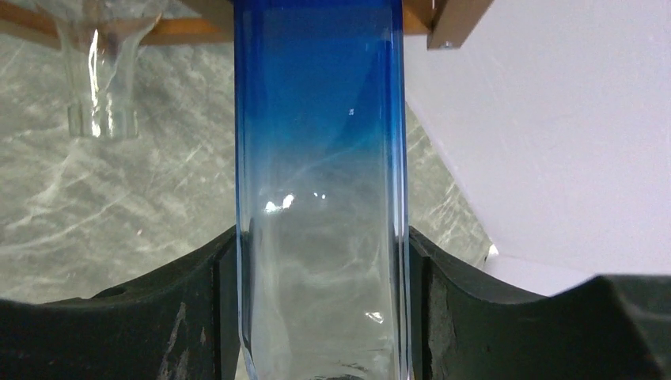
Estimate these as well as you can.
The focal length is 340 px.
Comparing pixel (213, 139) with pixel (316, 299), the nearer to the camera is pixel (316, 299).
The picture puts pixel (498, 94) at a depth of three hundred fifty-one millimetres.
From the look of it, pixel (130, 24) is one hundred seventy-seven millimetres from the camera.
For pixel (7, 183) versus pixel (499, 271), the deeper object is pixel (499, 271).
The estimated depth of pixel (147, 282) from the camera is eighty-four millimetres.
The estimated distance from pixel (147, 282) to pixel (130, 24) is one hundred fifty-five millimetres.
